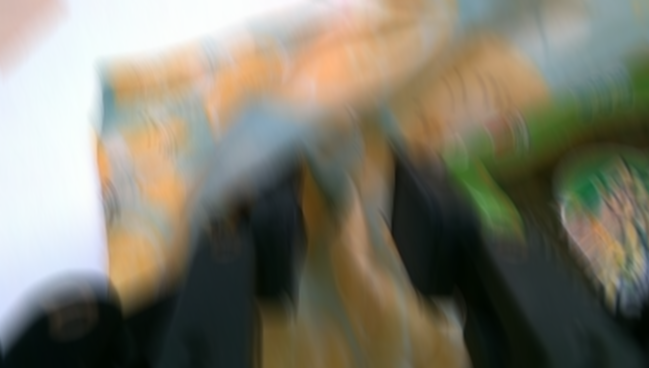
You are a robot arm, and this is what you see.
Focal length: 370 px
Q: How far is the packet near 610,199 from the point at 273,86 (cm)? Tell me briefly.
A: Somewhere around 12.0 cm.
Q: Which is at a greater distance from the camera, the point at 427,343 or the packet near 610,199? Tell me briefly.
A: The packet near 610,199 is further.
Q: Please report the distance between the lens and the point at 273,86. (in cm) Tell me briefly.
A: Around 9.5 cm.
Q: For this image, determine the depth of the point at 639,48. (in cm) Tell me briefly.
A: Around 12.1 cm.
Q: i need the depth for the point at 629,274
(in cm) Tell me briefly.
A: Around 11.4 cm.
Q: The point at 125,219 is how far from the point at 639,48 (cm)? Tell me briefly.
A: ~19.0 cm
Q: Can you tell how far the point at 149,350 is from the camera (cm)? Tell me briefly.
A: Close to 6.2 cm.
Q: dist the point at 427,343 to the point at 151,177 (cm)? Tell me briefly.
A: 12.0 cm
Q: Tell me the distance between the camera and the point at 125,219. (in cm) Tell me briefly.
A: Depth: 14.2 cm.
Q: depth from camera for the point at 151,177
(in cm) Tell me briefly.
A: It's about 15.0 cm away.
